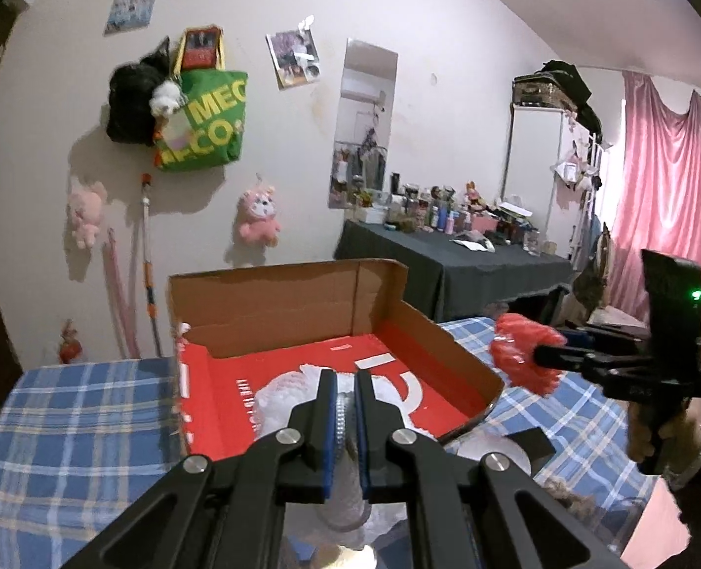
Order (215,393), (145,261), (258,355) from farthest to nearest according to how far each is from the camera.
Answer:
(145,261) → (258,355) → (215,393)

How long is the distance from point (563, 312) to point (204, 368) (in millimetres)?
2572

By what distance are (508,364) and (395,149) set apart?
1.45 m

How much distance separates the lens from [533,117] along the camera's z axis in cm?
154.6

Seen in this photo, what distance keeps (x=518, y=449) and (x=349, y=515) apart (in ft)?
0.48

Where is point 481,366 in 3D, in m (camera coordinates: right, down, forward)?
(0.172, 0.106, 0.359)

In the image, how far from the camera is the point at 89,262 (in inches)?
36.45

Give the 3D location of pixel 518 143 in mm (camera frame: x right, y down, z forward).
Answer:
(1170, -1003, 1721)

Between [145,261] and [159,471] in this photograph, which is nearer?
[159,471]

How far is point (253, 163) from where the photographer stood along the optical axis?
3.791 feet

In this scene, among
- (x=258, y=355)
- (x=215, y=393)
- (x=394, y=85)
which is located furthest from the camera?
(x=394, y=85)

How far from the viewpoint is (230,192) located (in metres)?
1.16

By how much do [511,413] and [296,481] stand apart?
0.42m

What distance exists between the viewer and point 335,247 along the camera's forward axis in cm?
149.5

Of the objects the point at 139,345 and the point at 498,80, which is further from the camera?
the point at 498,80

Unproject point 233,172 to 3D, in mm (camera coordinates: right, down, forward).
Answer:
(-480, -469, 1133)

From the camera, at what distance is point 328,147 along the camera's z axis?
1.28 meters

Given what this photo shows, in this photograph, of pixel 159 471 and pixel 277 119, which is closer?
pixel 159 471

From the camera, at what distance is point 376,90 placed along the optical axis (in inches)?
49.88

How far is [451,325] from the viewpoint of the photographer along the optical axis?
60.7 cm

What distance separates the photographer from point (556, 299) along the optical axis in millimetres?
1541

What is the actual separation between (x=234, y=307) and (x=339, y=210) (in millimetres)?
1112

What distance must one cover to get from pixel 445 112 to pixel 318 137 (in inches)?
31.68
